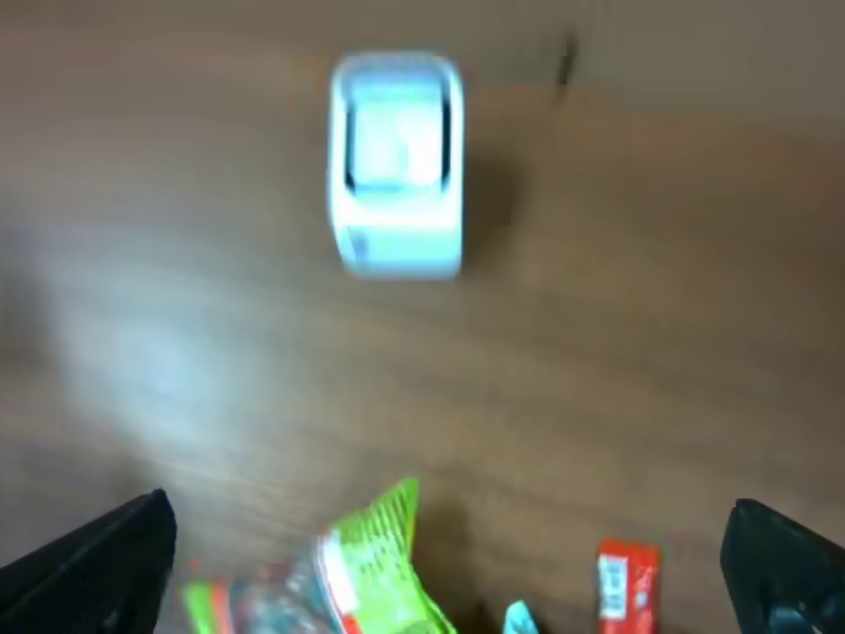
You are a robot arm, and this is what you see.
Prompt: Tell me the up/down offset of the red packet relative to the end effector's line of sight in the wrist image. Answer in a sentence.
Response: The gripper's vertical error to the red packet, expressed in its own frame, is 0.207m down.

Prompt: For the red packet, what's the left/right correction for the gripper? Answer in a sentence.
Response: Centering the tool tip on the red packet calls for a sideways translation of 0.108m to the right.

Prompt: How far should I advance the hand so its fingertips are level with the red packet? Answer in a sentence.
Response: The approach depth from the fingertips to the red packet is about 0.183m.

